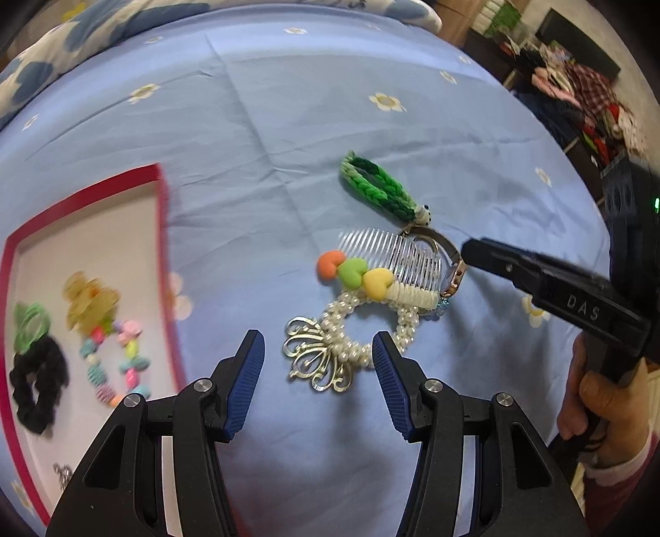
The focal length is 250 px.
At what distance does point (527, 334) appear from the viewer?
0.567ft

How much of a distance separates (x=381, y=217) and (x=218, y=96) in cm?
22.8

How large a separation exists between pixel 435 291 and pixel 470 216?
0.119 metres

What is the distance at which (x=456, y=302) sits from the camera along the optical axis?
17.8 centimetres

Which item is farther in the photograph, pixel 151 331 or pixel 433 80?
pixel 433 80

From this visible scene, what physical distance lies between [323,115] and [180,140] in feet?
0.488

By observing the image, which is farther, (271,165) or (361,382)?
(271,165)

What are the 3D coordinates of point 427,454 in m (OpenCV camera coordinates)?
(0.028, 0.047, 0.049)

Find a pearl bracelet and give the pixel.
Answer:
[350, 326]

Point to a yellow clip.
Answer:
(88, 297)

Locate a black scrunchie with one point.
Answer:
(37, 380)

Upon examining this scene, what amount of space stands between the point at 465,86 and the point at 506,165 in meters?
0.281

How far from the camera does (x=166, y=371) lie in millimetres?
125

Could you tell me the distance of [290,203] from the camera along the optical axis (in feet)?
0.615

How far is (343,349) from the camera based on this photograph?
142 millimetres

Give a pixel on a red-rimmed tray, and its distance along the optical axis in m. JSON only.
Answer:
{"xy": [161, 248], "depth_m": 0.135}

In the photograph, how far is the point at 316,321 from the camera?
0.152 meters

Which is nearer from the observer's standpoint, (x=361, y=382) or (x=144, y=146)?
(x=361, y=382)

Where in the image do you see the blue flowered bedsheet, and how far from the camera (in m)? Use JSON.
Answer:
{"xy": [288, 124], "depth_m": 0.220}

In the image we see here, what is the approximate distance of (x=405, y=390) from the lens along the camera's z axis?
0.248ft

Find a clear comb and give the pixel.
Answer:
(392, 256)

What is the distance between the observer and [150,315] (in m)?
0.136

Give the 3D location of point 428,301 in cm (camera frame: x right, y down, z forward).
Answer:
(7.1, 1.9, 15.3)
